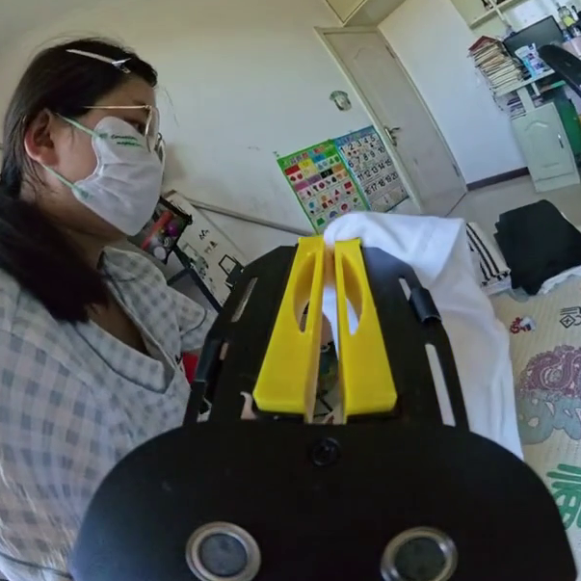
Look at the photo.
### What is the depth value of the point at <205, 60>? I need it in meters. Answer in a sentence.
The point at <205, 60> lies at roughly 1.17 m from the camera.

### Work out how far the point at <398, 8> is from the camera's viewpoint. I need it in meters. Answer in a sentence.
The camera sees the point at <398, 8> at a depth of 1.38 m.

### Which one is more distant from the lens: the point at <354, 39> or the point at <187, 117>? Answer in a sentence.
Given the point at <354, 39> and the point at <187, 117>, the farther one from the lens is the point at <354, 39>.

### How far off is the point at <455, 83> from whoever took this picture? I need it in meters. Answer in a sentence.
From the lens, the point at <455, 83> is about 1.55 m away.

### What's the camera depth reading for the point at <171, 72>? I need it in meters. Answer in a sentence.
The distance between the lens and the point at <171, 72> is 1.11 m.

